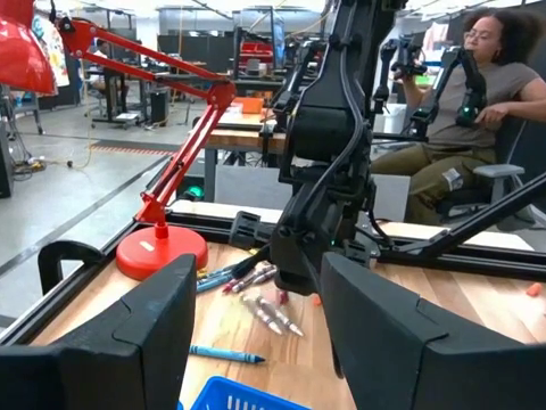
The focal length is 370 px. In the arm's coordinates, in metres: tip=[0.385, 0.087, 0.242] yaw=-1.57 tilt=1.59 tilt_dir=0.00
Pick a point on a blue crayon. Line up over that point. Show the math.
Blue crayon: pixel (218, 353)
Going straight down, the gripper lands: below the image
Offset right in the image ≈ -0.014 m
Offset up in the image ≈ 0.240 m
Image right, in the arm's axes = (cos(yaw), sin(yaw)) = (cos(-1.57), sin(-1.57)) = (0.001, -1.000)
Image up, in the arm's axes = (-sin(yaw), cos(yaw)) = (1.000, 0.001)
Move = offset right × image right + offset up × image up = -0.014 × (0.001, -1.000) + 0.240 × (1.000, 0.001) = (0.240, 0.014) m
New position = tip + move = (0.385, 0.087) + (0.240, 0.014) = (0.625, 0.101) m
Length of the move = √(0.240² + 0.014²) = 0.240 m
Lined up to begin with (within 0.02 m)? 0.240 ≥ 0.02, so no
